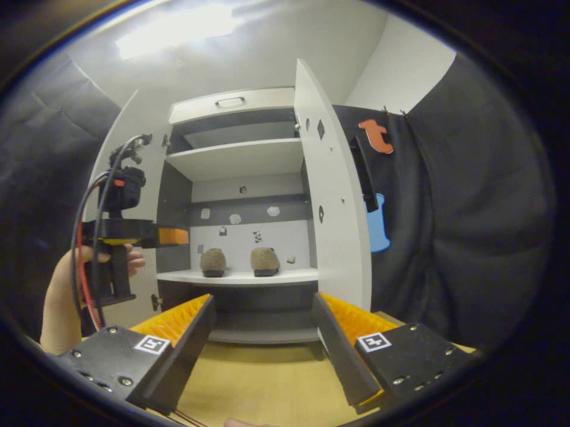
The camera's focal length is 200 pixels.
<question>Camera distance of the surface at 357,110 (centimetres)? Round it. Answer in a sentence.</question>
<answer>The surface at 357,110 lies at roughly 97 cm from the camera.</answer>
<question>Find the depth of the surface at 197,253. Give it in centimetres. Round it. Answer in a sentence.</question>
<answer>The distance from the camera to the surface at 197,253 is 73 cm.</answer>
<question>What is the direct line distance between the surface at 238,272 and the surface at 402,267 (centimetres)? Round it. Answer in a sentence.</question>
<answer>The direct distance between the surface at 238,272 and the surface at 402,267 works out to 81 cm.</answer>
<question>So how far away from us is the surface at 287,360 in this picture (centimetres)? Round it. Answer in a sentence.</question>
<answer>The depth of the surface at 287,360 is 40 cm.</answer>
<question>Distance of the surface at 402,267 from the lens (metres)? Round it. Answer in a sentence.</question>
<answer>From where the picture was taken, the surface at 402,267 is about 0.81 m away.</answer>
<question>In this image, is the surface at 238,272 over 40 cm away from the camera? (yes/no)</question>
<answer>yes</answer>
